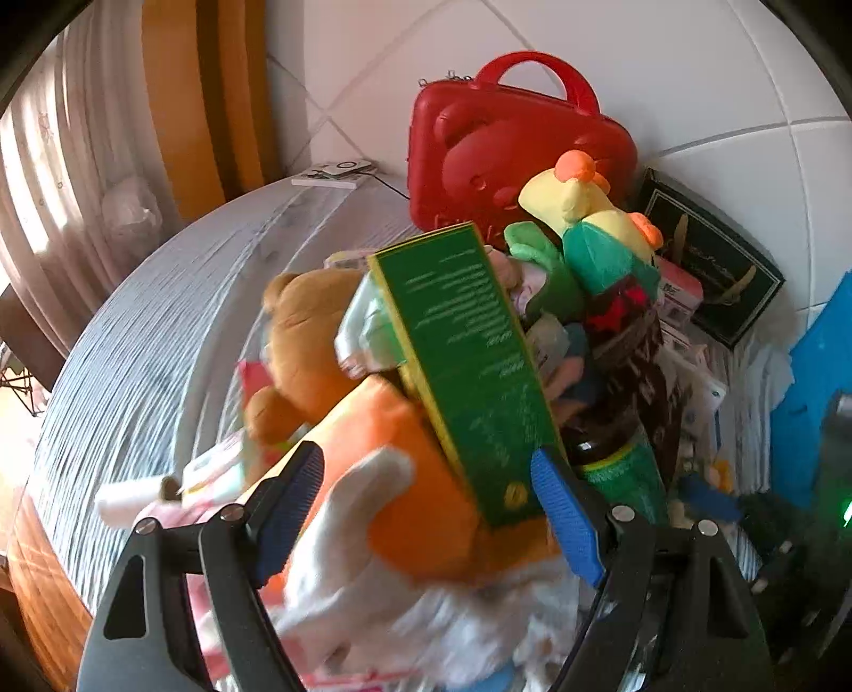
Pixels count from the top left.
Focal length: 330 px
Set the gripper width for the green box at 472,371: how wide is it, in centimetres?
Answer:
Something like 5.3 centimetres.
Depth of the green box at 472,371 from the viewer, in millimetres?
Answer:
Around 138 millimetres.
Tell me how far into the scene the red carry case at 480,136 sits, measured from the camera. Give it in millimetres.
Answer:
Somewhere near 305 millimetres.
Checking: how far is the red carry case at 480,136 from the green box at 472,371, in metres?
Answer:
The distance is about 0.310 metres.
